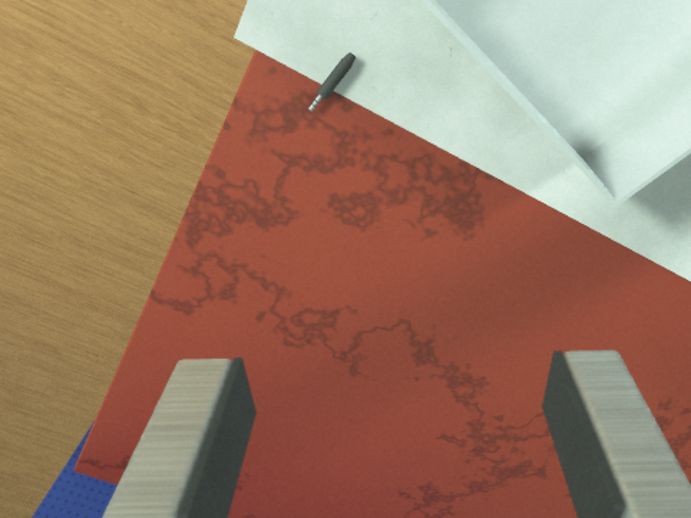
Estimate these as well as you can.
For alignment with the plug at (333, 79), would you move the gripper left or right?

left

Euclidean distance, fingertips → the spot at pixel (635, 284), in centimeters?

34.1

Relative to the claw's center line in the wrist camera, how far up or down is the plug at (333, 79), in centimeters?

up: 1.2

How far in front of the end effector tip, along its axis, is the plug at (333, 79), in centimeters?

22.6

